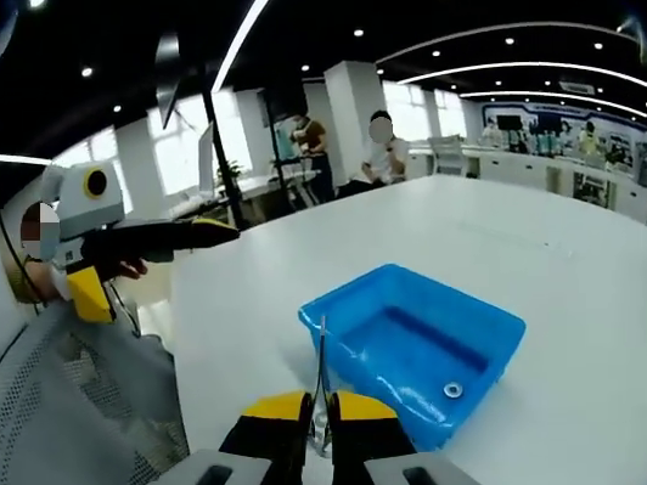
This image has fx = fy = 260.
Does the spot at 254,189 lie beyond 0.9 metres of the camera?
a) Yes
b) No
a)

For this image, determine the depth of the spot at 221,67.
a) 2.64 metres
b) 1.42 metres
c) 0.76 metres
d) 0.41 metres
a)

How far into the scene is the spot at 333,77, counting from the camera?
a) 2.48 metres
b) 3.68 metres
b)

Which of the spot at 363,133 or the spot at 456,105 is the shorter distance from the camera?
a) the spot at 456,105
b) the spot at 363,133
b)

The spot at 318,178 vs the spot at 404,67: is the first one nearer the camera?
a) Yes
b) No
a)

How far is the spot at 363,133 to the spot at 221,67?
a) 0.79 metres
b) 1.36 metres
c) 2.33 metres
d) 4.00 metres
c)

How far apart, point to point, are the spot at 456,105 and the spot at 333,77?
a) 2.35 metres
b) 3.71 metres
b)

